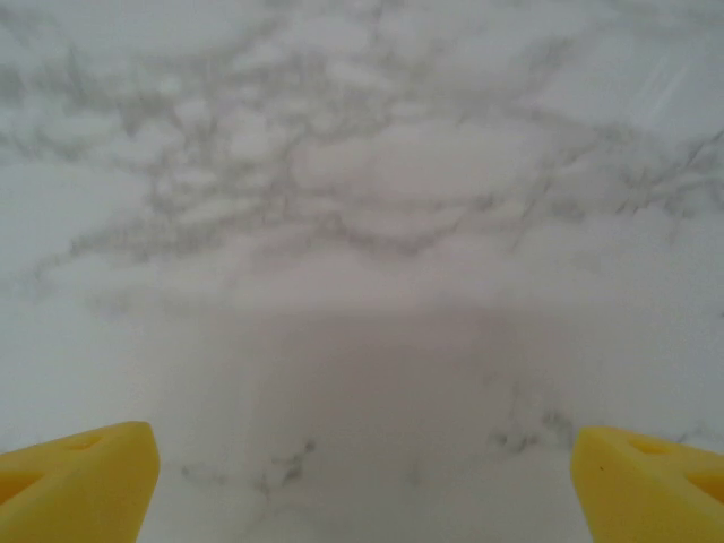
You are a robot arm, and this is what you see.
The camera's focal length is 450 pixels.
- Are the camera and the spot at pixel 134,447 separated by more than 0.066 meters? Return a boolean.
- True
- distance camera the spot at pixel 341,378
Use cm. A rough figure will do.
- I'd say 16 centimeters.
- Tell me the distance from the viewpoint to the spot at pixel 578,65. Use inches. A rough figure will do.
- Depth: 10 inches.
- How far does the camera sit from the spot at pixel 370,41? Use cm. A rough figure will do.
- It's about 27 centimeters away.
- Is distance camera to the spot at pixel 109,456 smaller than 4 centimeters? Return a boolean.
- False
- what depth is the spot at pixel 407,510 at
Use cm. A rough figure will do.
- Roughly 14 centimeters.
